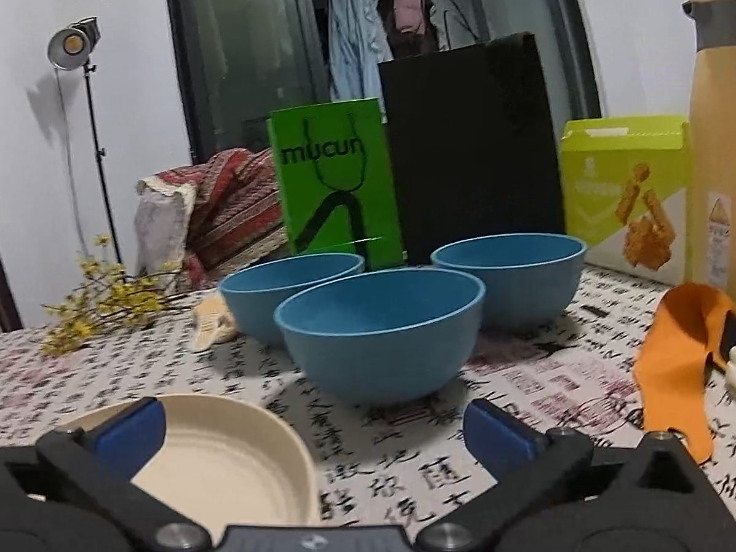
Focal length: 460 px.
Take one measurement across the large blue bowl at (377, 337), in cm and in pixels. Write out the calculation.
Physical span ≈ 12.6 cm
Edge pixels: (291, 353), (480, 321)
Span in the image = √((480 - 291)² + (353 - 321)²) = 192 px
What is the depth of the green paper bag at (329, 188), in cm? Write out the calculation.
Physical span ≈ 17.7 cm
Edge pixels: (281, 197), (391, 179)
Span in the image = √((391 - 281)² + (197 - 179)²) = 111 px
Depth = focal length · physical span / span in the image = 460 · 17.7 / 111 = 73.4 cm
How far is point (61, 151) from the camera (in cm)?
187.9
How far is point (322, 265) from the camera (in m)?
0.54
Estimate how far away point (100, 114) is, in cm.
184.3
